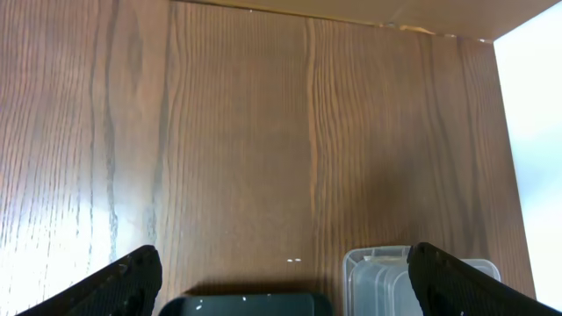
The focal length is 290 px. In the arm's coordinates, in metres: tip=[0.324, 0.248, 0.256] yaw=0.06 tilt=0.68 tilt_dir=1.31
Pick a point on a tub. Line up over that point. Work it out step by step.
Tub: pixel (385, 276)
Where the gripper would land: (227, 224)
Error right in the picture ~ 0.151 m
Error up in the picture ~ -0.047 m
Picture right, in the arm's axes = (cos(yaw), sin(yaw)) = (cos(0.06), sin(0.06)) = (0.998, 0.060)
Picture up, in the arm's axes = (-sin(yaw), cos(yaw)) = (-0.060, 0.998)
Move = error right * picture right + error up * picture up = 0.151 * (0.998, 0.060) + (-0.047) * (-0.060, 0.998) = (0.154, -0.038) m
Target = tip + move = (0.324, 0.248) + (0.154, -0.038) = (0.478, 0.210) m
Length of the move = sqrt(0.154**2 + (-0.038)**2) = 0.159 m
Lined up already (within 0.02 m)? 0.159 >= 0.02, so no
